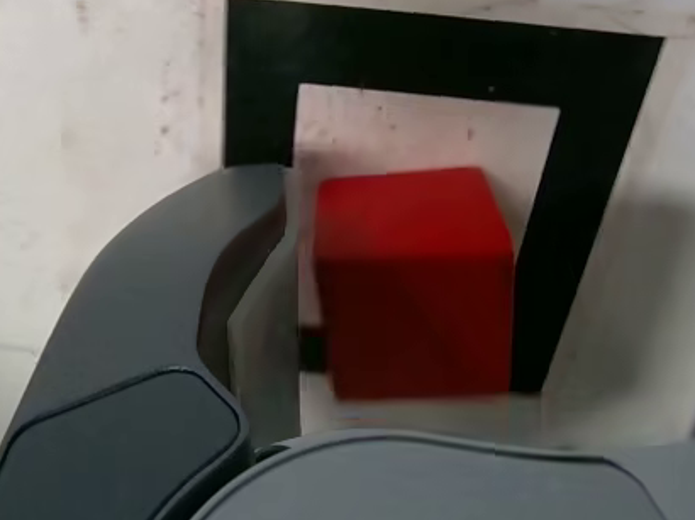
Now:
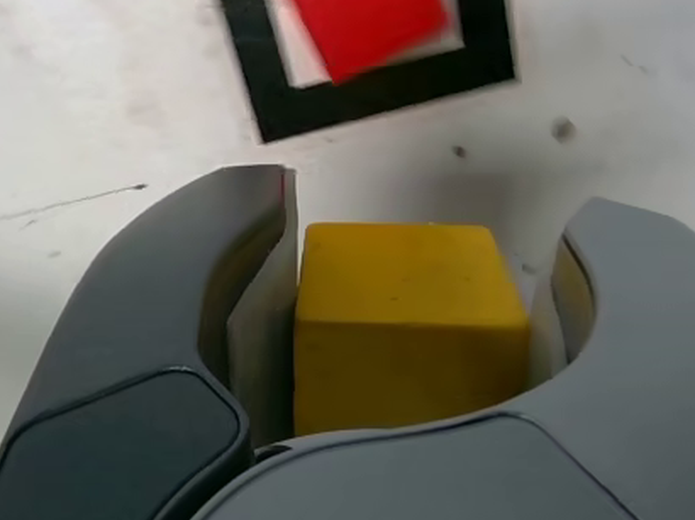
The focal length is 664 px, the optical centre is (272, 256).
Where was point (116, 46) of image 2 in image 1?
[103, 214]
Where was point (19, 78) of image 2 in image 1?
out of view
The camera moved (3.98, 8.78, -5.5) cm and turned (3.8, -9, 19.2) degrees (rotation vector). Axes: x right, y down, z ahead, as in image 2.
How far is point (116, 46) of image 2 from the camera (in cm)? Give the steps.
Match in image 1: (103, 214)
Lens distortion: small
Corrected for the turn = (103, 214) rotated by (-3.8, 9, -19.2) degrees = (212, 297)
Disparity in y = 297 - 46 = 251 px
Pixels from centre = 297 - 256 = 41 px
Depth = (focal length × move down - pixels from centre × move ahead) / disparity = (664 × 8.78 - 41 × (-5.5)) / 251 = (5829.92 - (-225.5)) / 251 = 6055.42 / 251 = 24.1 cm
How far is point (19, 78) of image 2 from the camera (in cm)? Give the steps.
Match in image 1: out of view, so can't triangulate
Depth by eye ≈ 24.7 cm
